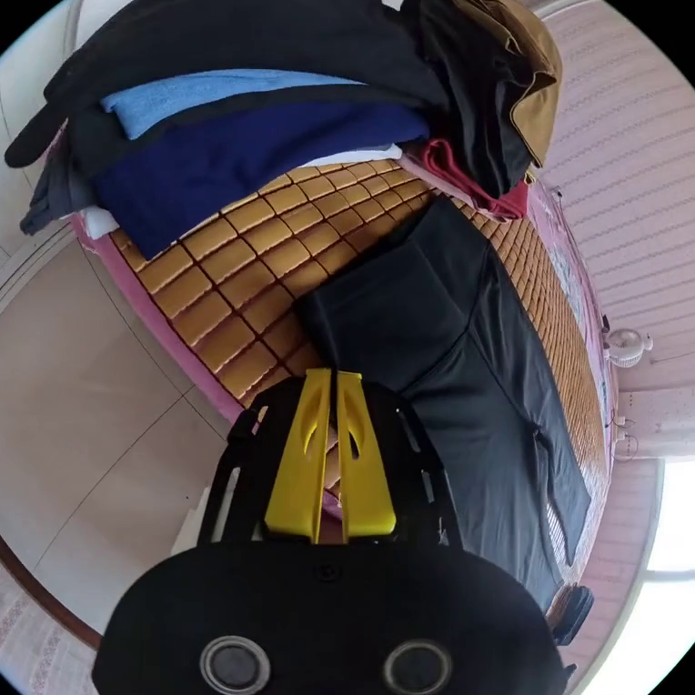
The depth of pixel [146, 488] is 45.4 cm.
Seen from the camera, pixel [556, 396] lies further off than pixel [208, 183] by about 26.1 cm.
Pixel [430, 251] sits 26.8 cm from the camera.
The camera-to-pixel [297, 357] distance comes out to 18.0 cm.
